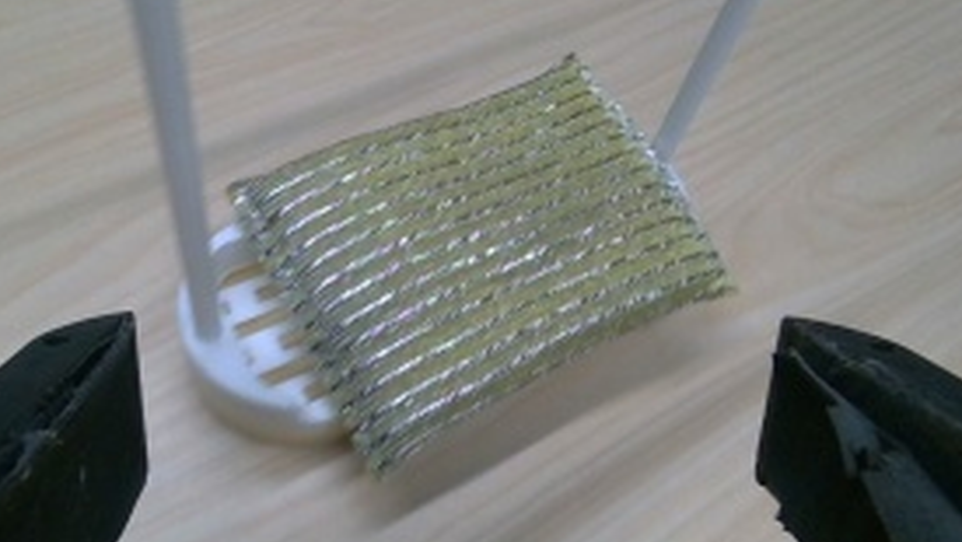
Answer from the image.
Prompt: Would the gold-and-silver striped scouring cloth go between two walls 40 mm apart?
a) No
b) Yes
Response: a

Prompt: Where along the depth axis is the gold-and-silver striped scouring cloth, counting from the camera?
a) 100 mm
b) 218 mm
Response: b

